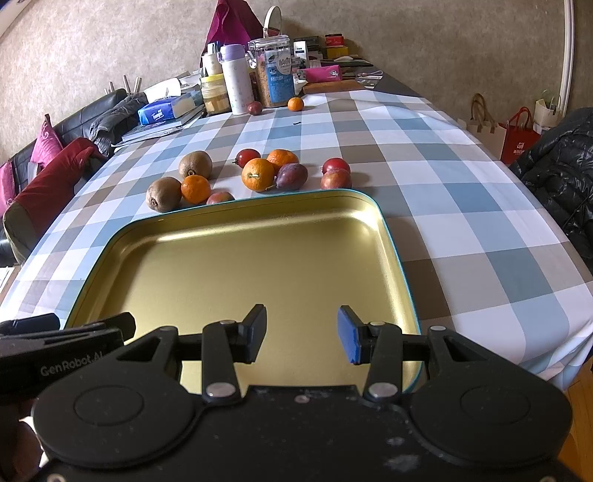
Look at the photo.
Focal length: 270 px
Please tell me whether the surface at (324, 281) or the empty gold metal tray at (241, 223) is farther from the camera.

The empty gold metal tray at (241, 223).

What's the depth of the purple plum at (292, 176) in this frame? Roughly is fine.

329 mm.

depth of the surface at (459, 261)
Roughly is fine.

234 mm.

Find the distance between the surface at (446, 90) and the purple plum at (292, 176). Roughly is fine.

1816 mm.

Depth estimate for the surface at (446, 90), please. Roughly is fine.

1503 mm.

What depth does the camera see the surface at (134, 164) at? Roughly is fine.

523 mm.

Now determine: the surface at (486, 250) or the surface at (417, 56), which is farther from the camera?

The surface at (417, 56).

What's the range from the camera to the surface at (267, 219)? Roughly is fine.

296 mm.

